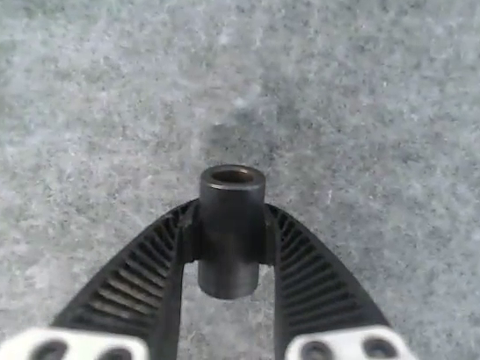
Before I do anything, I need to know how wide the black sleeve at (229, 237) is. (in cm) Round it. 2cm
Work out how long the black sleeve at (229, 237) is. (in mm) 40mm
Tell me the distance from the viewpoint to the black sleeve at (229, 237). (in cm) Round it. 11cm
